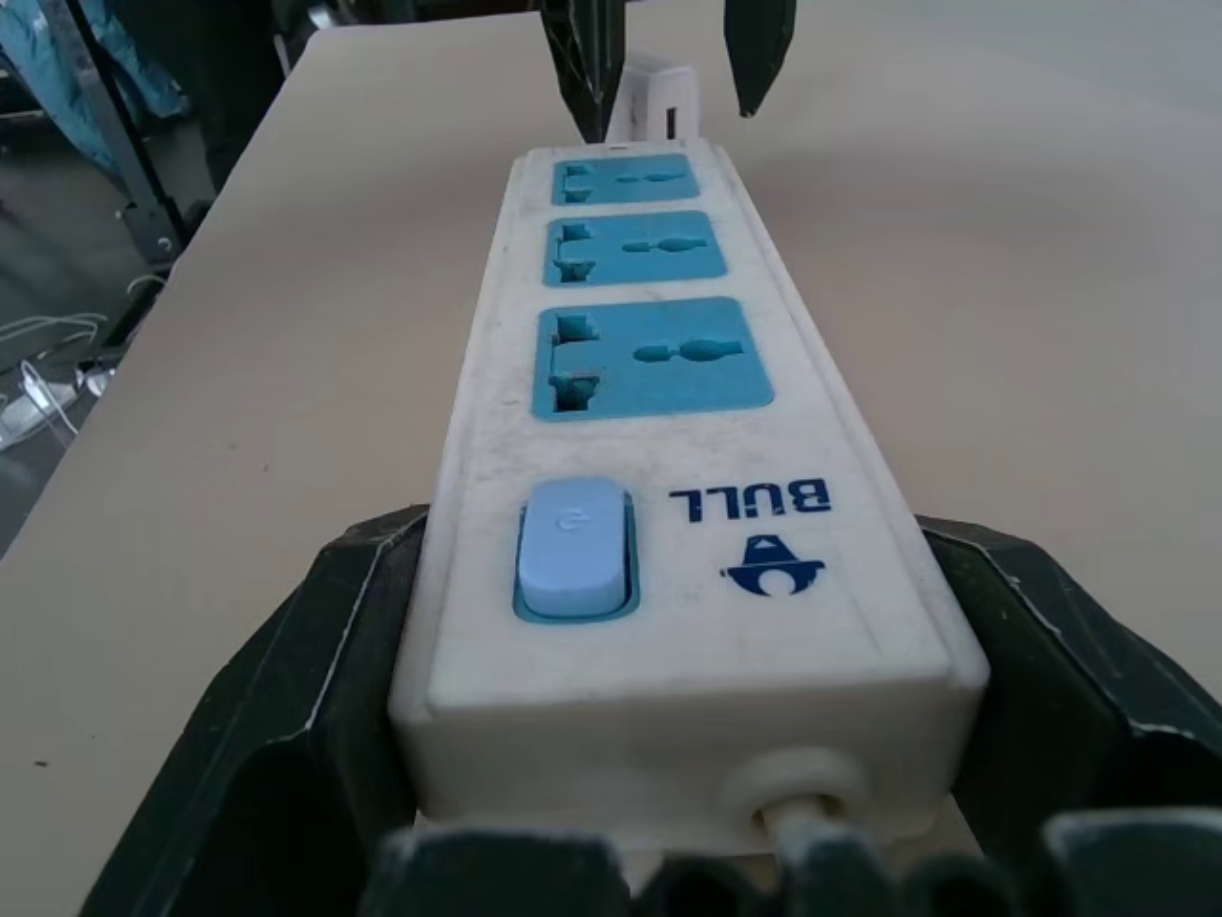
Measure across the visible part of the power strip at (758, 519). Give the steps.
Actual span ≈ 5.6 cm
Edge pixels: (445, 455), (932, 556)
Apparent span = √((932 - 445)² + (556 - 455)²) = 497 px
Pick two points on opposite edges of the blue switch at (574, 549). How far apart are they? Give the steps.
Actual span ≈ 1.0 cm
Edge pixels: (520, 549), (627, 549)
Apparent span = 627 - 520 = 107 px
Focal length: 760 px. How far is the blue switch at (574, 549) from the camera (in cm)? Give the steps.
Depth = focal length × actual span / apparent span = 760 × 1.0 / 107 = 7.1 cm
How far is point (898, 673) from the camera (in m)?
0.065
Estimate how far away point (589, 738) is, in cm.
6.6
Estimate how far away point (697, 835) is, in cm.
7.3
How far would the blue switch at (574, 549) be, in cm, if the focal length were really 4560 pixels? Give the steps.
Depth = focal length × actual span / apparent span = 4560 × 1.0 / 107 = 42.6 cm
